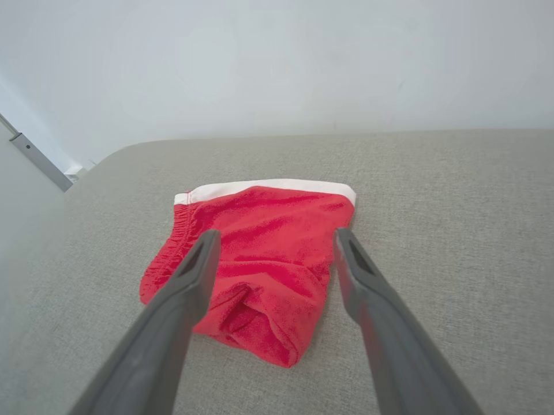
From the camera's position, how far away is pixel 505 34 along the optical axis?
0.368 metres

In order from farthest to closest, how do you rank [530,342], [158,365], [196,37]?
[196,37]
[530,342]
[158,365]

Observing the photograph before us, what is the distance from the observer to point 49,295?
320 mm

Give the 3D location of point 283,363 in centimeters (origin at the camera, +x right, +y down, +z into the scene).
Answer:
(0.4, 9.8, 16.8)

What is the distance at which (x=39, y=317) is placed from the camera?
30.2 cm

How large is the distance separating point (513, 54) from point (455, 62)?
2.81 inches

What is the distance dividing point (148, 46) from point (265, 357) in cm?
63.8

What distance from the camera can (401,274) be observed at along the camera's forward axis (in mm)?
213

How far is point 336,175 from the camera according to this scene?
12.77 inches

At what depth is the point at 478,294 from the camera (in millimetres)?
187

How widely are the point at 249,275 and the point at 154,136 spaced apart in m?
0.692

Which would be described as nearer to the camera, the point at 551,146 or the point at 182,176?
the point at 551,146

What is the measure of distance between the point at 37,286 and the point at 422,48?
1.999 feet

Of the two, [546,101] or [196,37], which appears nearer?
[546,101]

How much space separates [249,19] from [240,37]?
0.036 meters

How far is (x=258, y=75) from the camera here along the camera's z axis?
0.543 meters

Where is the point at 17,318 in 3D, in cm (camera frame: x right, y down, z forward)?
(-30.1, 12.8, 31.4)

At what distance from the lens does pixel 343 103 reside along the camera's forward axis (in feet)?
1.701

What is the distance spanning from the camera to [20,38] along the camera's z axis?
700 millimetres

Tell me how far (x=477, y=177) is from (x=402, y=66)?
0.850ft

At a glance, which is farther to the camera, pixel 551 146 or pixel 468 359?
pixel 551 146

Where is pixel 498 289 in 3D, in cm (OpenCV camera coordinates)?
(15.5, 5.7, 18.5)

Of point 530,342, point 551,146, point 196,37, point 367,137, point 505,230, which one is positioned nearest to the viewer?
point 530,342
